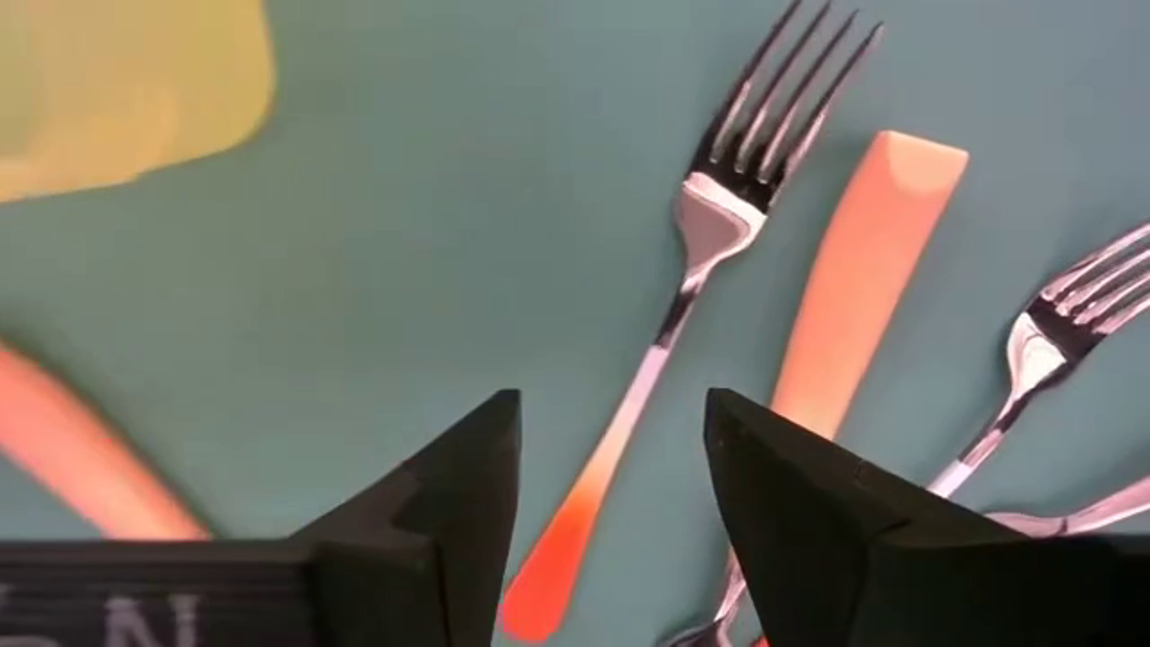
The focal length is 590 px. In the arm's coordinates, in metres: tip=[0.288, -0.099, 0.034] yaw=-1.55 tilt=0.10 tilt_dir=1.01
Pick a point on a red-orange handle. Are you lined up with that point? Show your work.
Red-orange handle: pixel (619, 448)
Spot straight below the gripper: (627, 346)
Gap right in the image ≈ -0.002 m
Gap up in the image ≈ -0.028 m
Image right, in the arm's axes = (cos(yaw), sin(yaw)) = (cos(-1.55), sin(-1.55)) = (0.021, -1.000)
Image up, in the arm's axes = (-sin(yaw), cos(yaw)) = (1.000, 0.021)
Move = gap right × image right + gap up × image up = -0.002 × (0.021, -1.000) + (-0.028) × (1.000, 0.021) = (-0.028, 0.001) m
Target = tip + move = (0.288, -0.099) + (-0.028, 0.001) = (0.260, -0.098) m
Distance to move = √((-0.028)² + 0.001²) = 0.028 m
Lined up (within 0.02 m)? 0.028 ≥ 0.02, so no
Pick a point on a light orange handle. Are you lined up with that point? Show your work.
Light orange handle: pixel (863, 270)
Spot straight below the gripper: (627, 346)
Gap right in the image ≈ 0.052 m
Gap up in the image ≈ 0.021 m
Image right, in the arm's axes = (cos(yaw), sin(yaw)) = (cos(-1.55), sin(-1.55)) = (0.021, -1.000)
Image up, in the arm's axes = (-sin(yaw), cos(yaw)) = (1.000, 0.021)
Move = gap right × image right + gap up × image up = 0.052 × (0.021, -1.000) + 0.021 × (1.000, 0.021) = (0.022, -0.052) m
Target = tip + move = (0.288, -0.099) + (0.022, -0.052) = (0.310, -0.151) m
Distance to move = √(0.022² + (-0.052)²) = 0.056 m
Lined up (within 0.02 m)? 0.056 ≥ 0.02, so no
